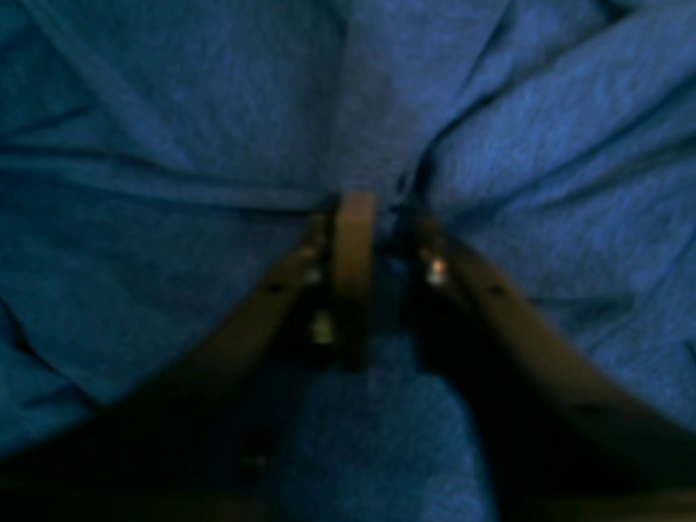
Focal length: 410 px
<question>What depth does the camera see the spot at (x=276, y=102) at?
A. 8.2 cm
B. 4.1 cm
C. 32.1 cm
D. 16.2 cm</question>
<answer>D</answer>
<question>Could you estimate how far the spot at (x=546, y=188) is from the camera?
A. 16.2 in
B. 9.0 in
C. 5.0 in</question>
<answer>C</answer>
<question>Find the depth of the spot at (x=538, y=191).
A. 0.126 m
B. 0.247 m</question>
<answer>A</answer>
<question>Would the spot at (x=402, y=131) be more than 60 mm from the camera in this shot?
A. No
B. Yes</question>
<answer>B</answer>
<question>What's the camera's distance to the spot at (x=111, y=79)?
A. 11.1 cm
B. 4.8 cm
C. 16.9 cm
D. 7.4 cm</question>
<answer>C</answer>
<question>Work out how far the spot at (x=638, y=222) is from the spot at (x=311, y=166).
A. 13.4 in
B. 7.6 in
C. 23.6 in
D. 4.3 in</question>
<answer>D</answer>
